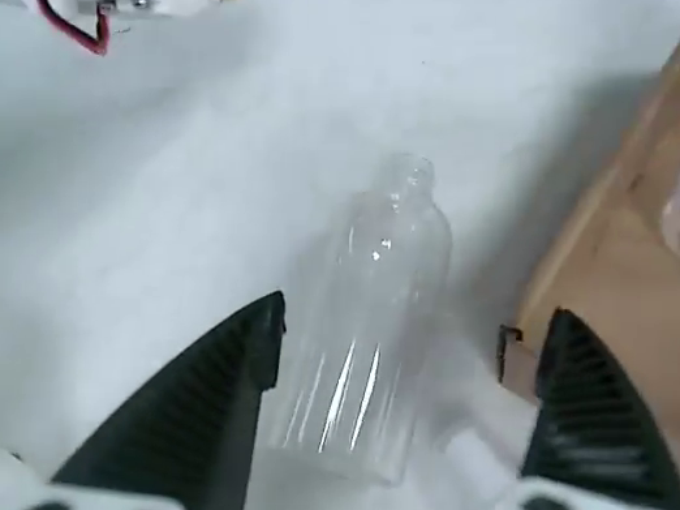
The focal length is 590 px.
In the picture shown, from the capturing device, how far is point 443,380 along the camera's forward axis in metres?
0.21

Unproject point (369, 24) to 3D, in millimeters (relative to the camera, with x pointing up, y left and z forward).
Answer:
(124, -16, 317)

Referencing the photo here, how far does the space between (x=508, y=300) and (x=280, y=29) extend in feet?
0.68

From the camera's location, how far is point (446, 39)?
0.979 ft

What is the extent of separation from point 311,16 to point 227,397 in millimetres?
277

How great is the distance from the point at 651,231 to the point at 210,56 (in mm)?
243

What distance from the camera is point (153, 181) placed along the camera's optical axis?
0.29 metres

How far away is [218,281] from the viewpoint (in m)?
0.25

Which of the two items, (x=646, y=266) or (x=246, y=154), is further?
(x=246, y=154)

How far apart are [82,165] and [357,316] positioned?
17.8 centimetres

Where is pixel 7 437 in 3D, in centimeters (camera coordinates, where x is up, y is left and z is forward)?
(-7.2, 13.2, 23.5)

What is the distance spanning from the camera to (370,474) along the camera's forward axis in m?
0.20

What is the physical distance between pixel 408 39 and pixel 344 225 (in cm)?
11.7

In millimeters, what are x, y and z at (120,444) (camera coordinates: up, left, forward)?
(-29, 34, 90)

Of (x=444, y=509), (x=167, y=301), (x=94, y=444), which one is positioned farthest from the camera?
(x=167, y=301)

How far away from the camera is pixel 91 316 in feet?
0.84

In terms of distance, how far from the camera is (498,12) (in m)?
0.30

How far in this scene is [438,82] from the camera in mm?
284

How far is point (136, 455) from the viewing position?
8.9 cm

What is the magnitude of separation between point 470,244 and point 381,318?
0.155 feet

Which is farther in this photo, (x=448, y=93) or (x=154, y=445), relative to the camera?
(x=448, y=93)

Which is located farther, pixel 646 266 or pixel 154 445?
pixel 646 266

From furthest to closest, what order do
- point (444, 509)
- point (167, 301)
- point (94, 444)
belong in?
point (167, 301)
point (444, 509)
point (94, 444)
